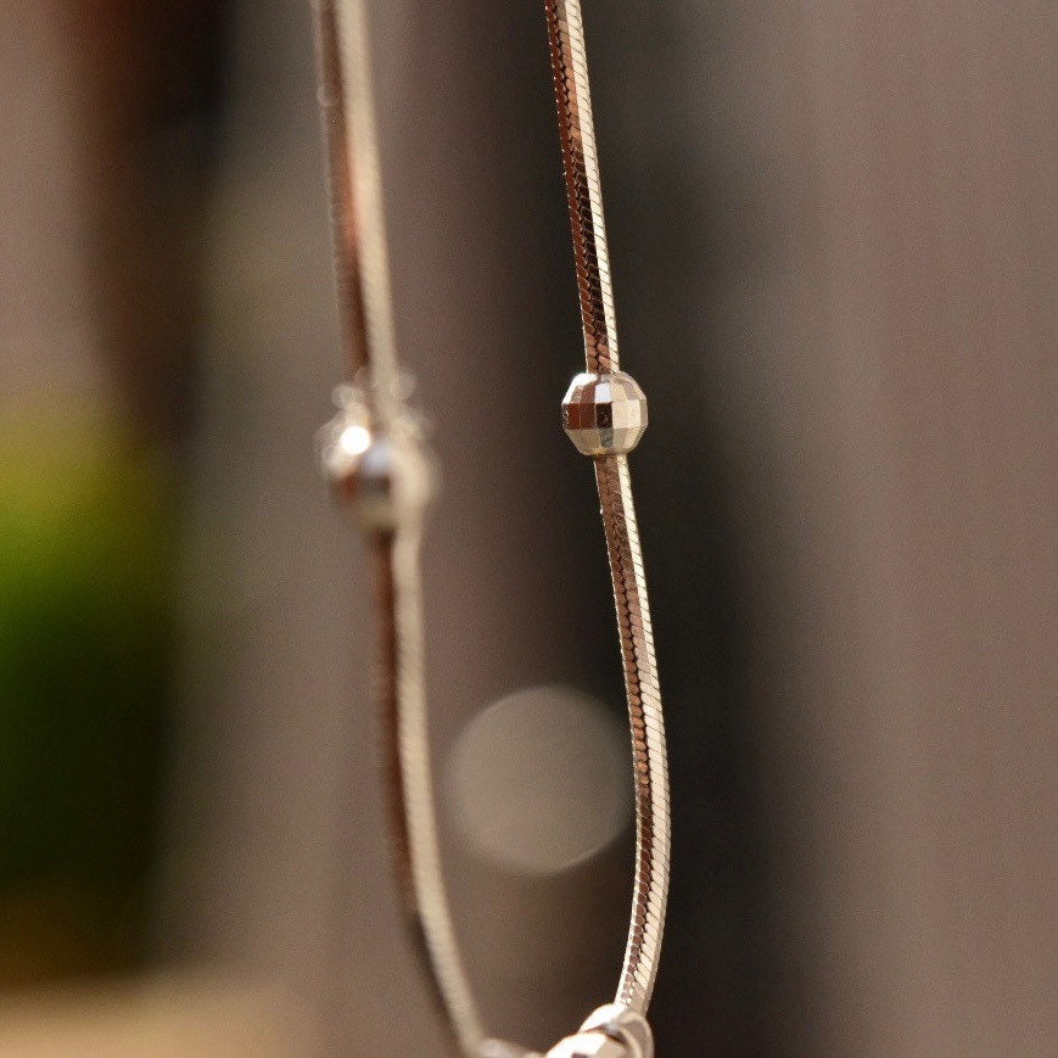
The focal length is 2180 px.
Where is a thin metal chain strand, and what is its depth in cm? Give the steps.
Pixel: (644, 733)
Edges: (620, 455), (644, 1011)
Apparent span = √((644 - 620)² + (1011 - 455)²) = 557 px
Physical span ≈ 2.3 cm
Depth = focal length · physical span / apparent span = 2180 · 2.3 / 557 = 9.0 cm
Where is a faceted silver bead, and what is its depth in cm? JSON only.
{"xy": [375, 470], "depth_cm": 7.2}
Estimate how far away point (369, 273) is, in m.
0.073
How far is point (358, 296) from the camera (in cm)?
7.3
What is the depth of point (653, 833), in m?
0.091
